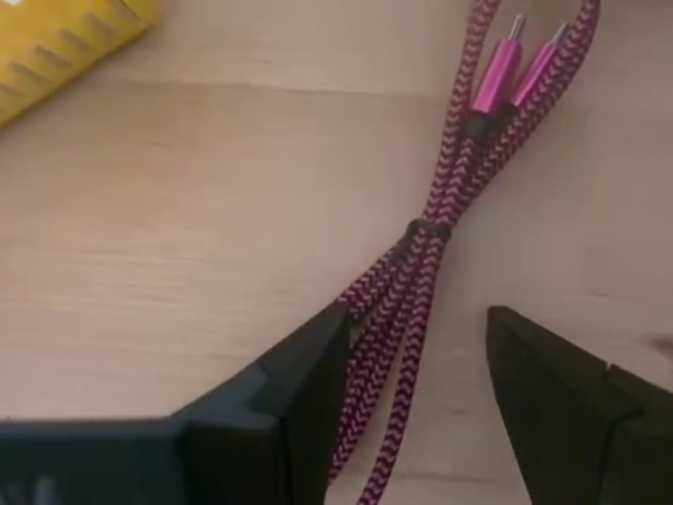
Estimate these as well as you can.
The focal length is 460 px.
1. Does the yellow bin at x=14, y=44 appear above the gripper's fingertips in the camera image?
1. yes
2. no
1
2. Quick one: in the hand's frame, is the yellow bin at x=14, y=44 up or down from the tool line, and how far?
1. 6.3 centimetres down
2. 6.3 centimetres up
2
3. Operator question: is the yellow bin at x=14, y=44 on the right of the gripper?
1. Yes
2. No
2
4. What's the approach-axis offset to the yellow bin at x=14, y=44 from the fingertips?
1.7 centimetres
